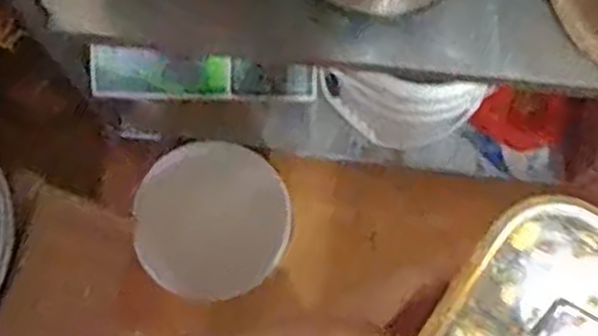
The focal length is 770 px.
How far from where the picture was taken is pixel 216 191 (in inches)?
49.11

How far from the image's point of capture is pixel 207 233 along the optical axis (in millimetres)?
1268

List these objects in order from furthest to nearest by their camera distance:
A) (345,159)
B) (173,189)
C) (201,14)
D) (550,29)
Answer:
(345,159) > (173,189) > (201,14) > (550,29)

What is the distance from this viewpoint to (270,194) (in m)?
1.268

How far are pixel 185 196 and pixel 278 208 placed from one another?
154 mm

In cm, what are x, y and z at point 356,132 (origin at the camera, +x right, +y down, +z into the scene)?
(9.8, -6.0, 130.5)

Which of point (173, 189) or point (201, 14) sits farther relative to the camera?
point (173, 189)

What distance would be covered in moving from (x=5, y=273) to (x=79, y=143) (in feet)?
1.323

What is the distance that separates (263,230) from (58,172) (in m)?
0.372

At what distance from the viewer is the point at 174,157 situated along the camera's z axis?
1.209m

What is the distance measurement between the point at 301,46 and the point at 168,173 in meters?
0.317

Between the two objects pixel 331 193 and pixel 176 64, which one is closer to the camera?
pixel 176 64

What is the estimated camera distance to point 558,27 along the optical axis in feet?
3.047

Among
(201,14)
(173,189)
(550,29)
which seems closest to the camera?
(550,29)

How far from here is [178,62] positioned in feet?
3.706

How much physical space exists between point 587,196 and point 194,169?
608 millimetres

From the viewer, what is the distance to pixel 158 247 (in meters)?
1.248

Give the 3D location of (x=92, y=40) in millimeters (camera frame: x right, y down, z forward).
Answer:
(-289, -178, 1081)

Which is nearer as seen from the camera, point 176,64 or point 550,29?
point 550,29

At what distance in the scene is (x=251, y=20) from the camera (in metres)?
1.059

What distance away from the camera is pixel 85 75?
1117 mm

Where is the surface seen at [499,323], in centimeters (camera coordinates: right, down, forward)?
(7.3, 5.6, 28.1)

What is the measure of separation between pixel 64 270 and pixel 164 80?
30.6cm
